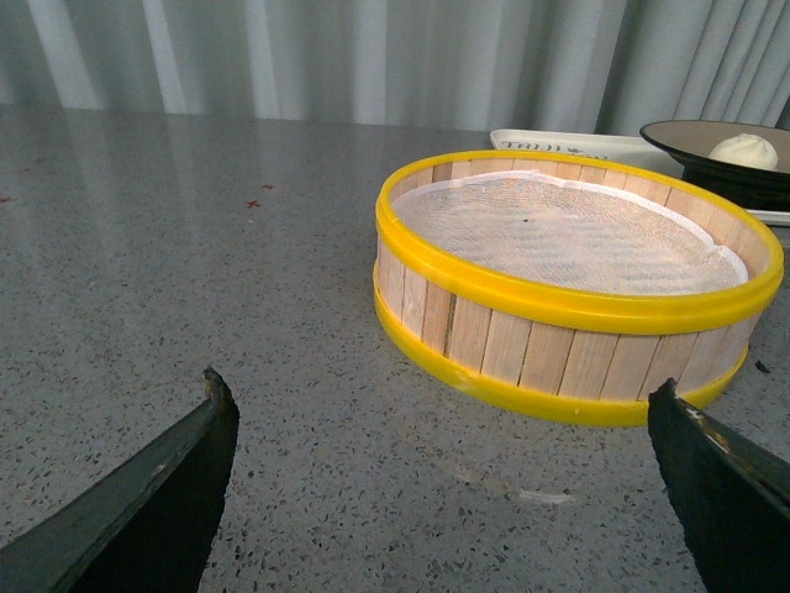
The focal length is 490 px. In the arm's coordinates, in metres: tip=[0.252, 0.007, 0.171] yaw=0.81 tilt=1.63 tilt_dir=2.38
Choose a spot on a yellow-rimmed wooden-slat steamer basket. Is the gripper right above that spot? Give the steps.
Yellow-rimmed wooden-slat steamer basket: at (580, 298)
Where the gripper would land: below the image
Gap right in the image ≈ 0.065 m
Gap up in the image ≈ 0.092 m
Image right, in the arm's axes = (cos(yaw), sin(yaw)) = (cos(0.81), sin(0.81)) = (0.689, 0.724)
Image up, in the arm's axes = (-sin(yaw), cos(yaw)) = (-0.724, 0.689)
Move = gap right * image right + gap up * image up = 0.065 * (0.689, 0.724) + 0.092 * (-0.724, 0.689) = (-0.022, 0.110) m
New position = tip + move = (0.252, 0.007) + (-0.022, 0.110) = (0.230, 0.117) m
Length of the move = sqrt((-0.022)^2 + 0.110^2) = 0.112 m
Lined up (within 0.02 m)? 0.112 >= 0.02, so no
